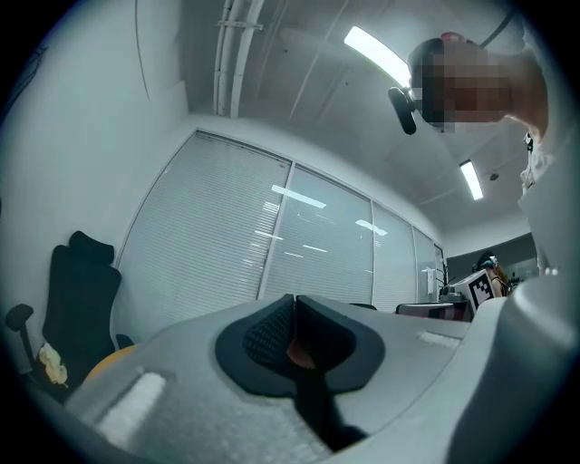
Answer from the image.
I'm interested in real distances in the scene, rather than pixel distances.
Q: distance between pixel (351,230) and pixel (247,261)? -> 101.3 centimeters
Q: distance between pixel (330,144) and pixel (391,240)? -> 148.9 centimeters
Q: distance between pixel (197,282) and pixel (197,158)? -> 102.7 centimeters
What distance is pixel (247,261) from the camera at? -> 91.6 centimeters
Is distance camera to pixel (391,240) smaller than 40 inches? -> No
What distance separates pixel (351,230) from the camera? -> 131.1 centimeters
